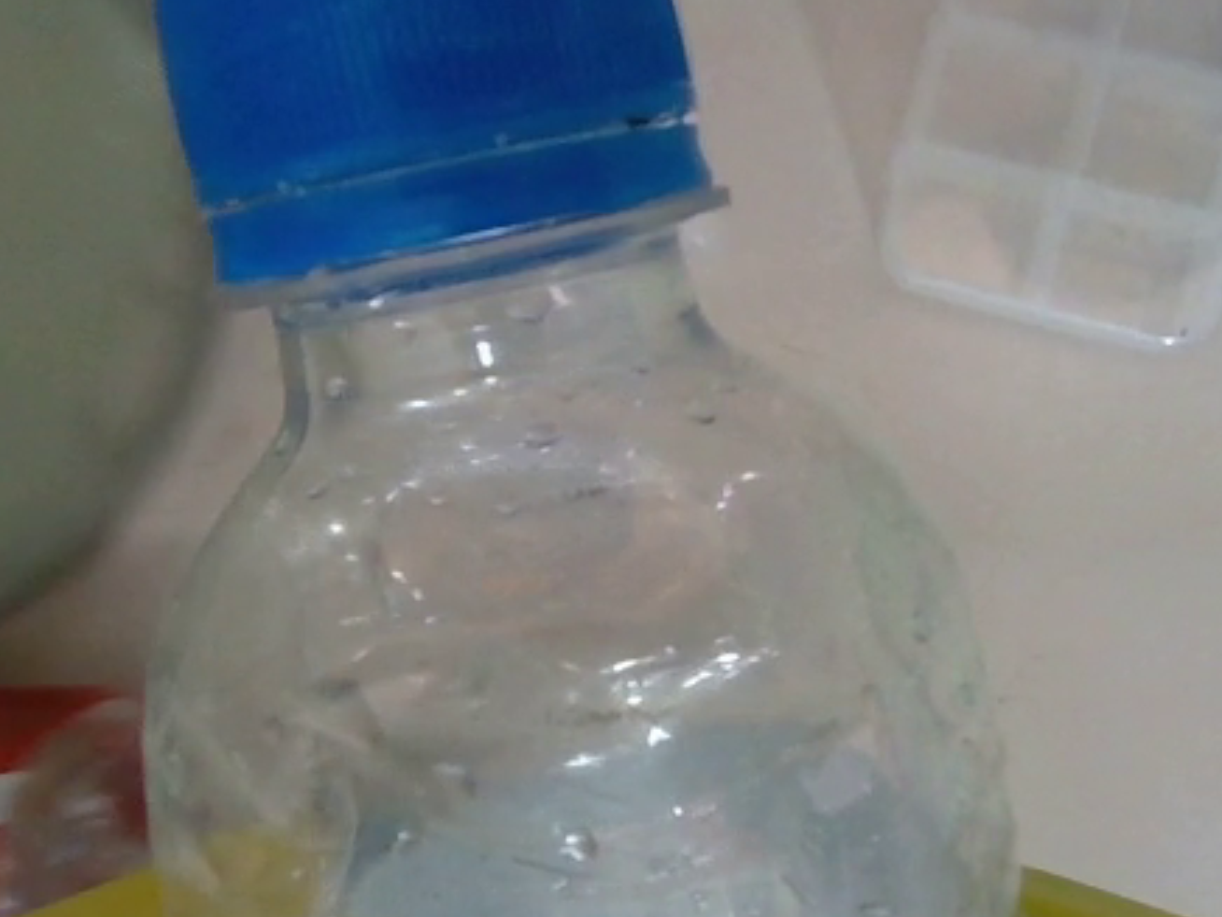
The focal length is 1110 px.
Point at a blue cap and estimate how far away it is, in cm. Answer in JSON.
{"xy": [430, 68], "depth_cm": 6.2}
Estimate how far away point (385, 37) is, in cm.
6.1
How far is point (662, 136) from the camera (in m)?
0.07
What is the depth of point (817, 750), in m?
0.07
